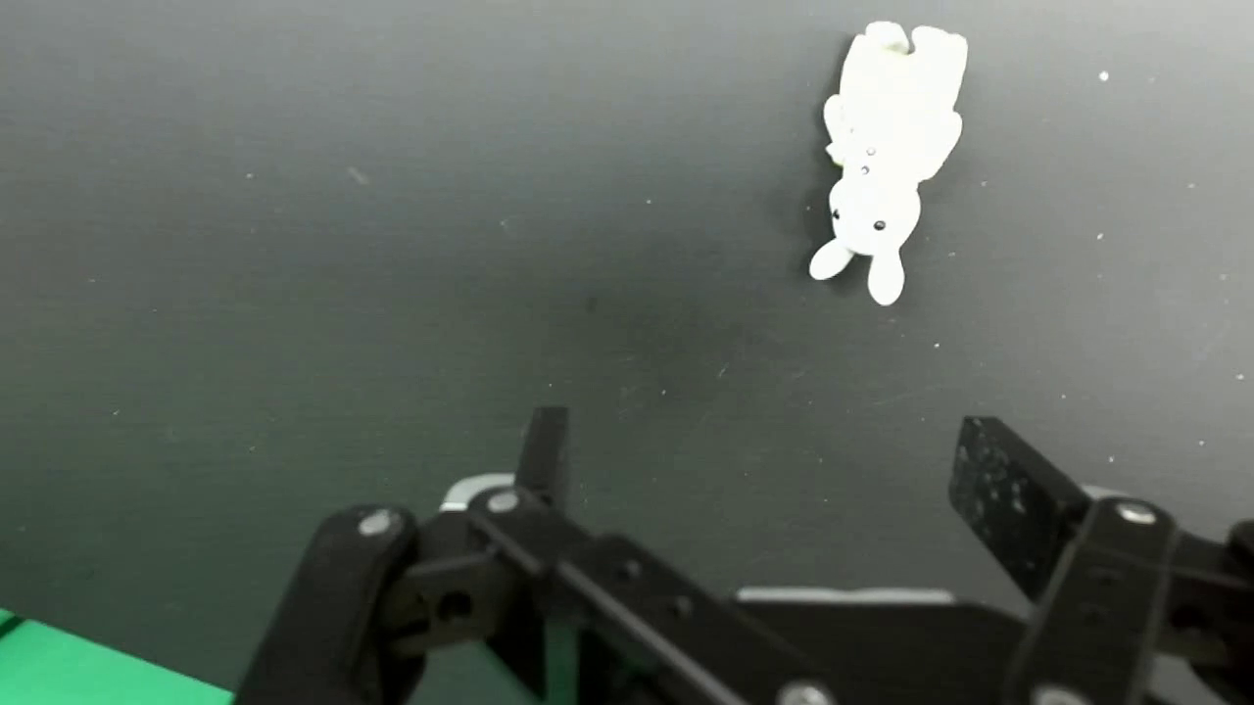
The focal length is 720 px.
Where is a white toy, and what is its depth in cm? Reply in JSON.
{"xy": [894, 123], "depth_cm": 25.6}
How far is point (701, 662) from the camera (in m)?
0.074
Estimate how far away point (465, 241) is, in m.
0.323
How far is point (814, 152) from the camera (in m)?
0.287
